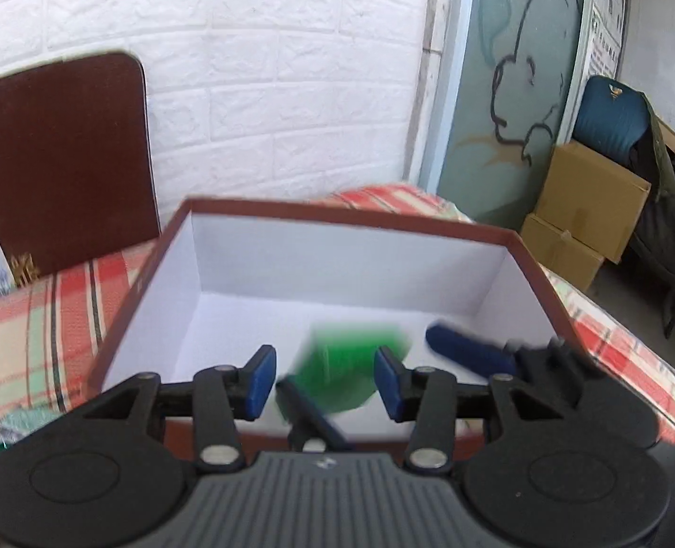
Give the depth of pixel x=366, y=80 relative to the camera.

0.508 m.

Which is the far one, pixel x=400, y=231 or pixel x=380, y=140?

Pixel x=380, y=140.

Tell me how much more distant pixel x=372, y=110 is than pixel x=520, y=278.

0.289 m.

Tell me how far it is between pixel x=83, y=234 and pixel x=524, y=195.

1.323 m.

